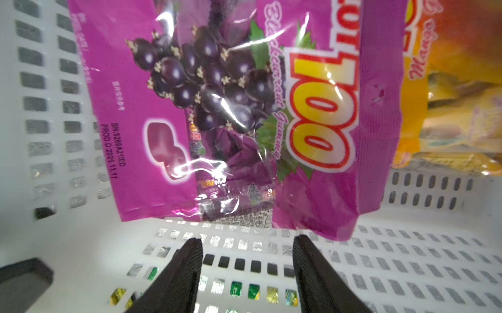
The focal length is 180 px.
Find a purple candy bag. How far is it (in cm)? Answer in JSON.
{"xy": [244, 96], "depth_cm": 9.3}
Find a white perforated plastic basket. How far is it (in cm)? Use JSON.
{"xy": [443, 210], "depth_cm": 15.5}
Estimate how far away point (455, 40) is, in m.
0.09
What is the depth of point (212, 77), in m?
0.09
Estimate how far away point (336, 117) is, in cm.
8.4
